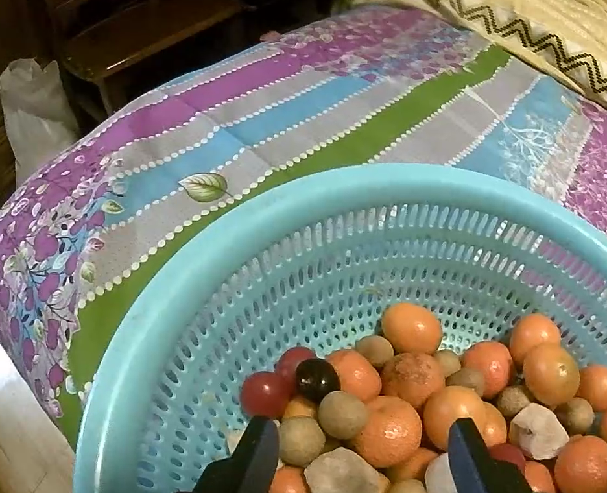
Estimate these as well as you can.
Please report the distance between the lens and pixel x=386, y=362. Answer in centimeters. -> 23.9 cm
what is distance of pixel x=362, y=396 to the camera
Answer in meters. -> 0.212 m
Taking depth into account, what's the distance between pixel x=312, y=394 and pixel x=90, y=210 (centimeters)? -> 25.2 cm
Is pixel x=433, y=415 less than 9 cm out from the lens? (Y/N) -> N
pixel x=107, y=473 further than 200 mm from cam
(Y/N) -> N
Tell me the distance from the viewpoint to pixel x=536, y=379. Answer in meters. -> 0.199 m
